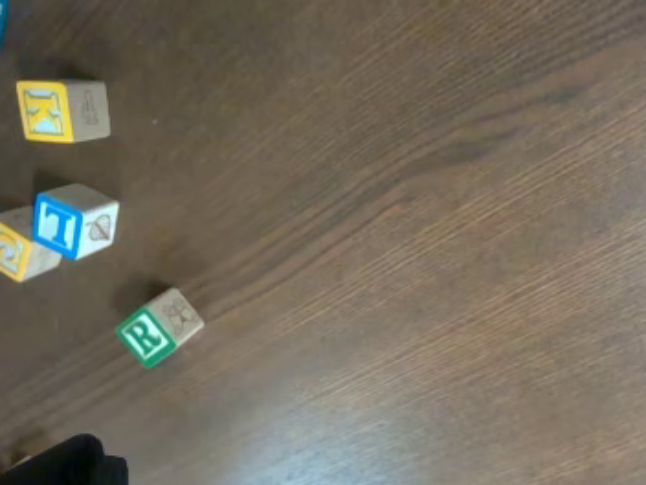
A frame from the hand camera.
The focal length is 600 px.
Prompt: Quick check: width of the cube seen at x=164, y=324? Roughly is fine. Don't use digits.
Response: Four centimetres.

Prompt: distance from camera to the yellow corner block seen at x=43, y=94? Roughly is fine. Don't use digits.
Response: Thirty-one centimetres.

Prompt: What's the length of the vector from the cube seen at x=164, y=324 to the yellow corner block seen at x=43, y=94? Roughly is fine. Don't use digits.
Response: Fourteen centimetres.

